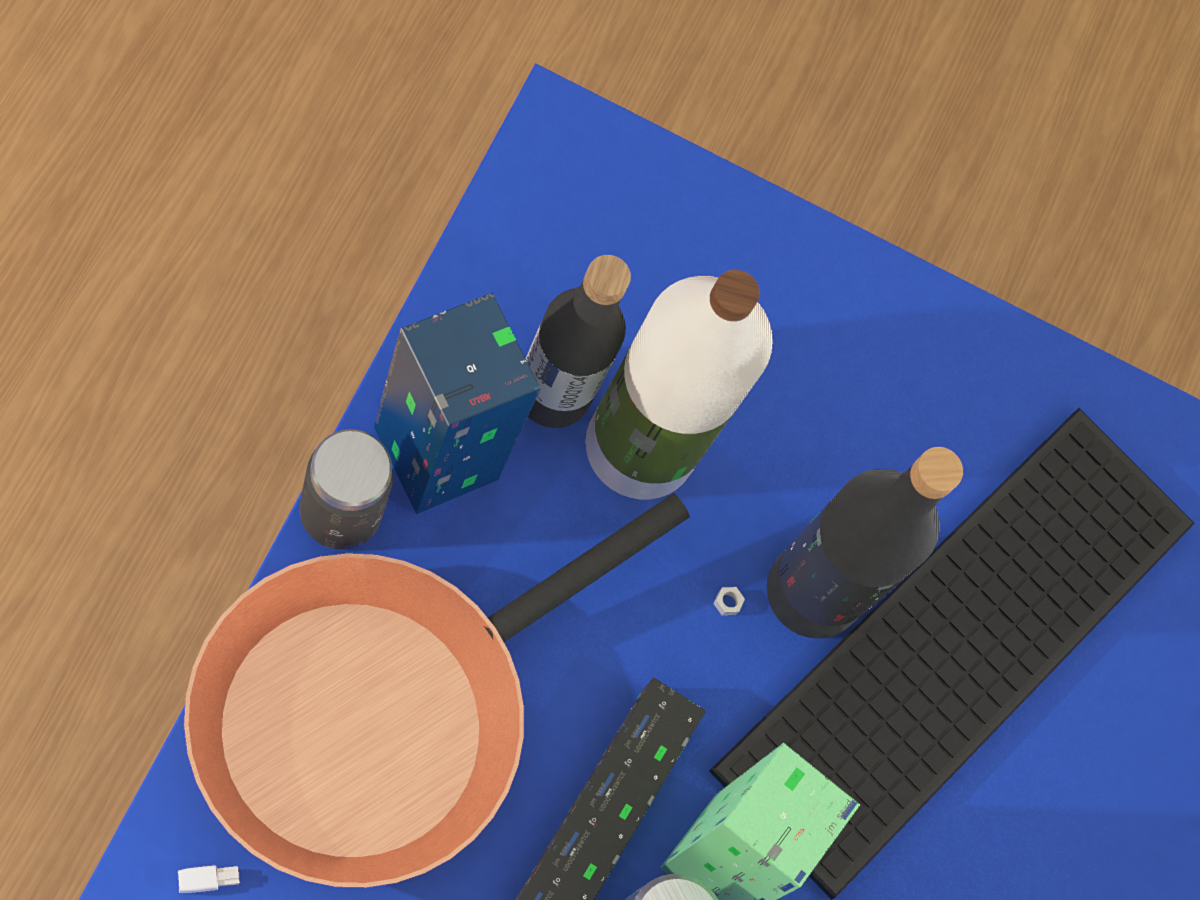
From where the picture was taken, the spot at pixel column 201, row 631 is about 2.3 m away.
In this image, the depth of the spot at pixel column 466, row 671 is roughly 1.7 m.
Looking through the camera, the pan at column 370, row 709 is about 1.6 m away.
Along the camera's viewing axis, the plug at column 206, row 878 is 1.6 m out.
